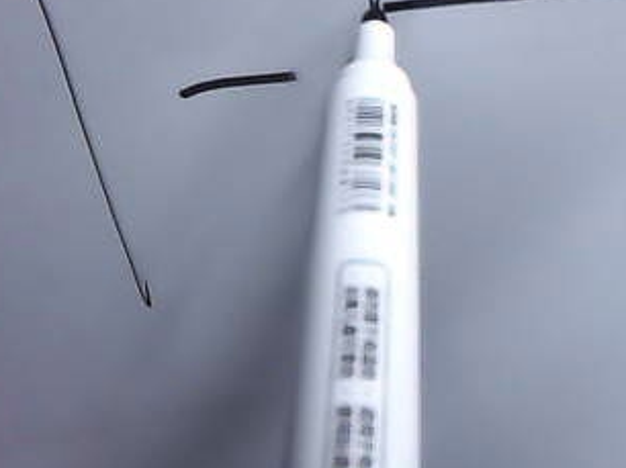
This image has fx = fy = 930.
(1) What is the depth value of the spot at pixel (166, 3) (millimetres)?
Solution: 191 millimetres.
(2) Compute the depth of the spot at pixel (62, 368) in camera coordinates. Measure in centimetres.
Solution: 29.5 centimetres.
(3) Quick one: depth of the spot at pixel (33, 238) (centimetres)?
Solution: 26.1 centimetres.
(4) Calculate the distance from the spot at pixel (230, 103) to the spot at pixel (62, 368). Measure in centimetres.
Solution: 13.0 centimetres.
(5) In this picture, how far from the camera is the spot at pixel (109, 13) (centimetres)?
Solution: 20.0 centimetres.
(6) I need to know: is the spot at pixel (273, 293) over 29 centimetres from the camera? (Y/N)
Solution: N.
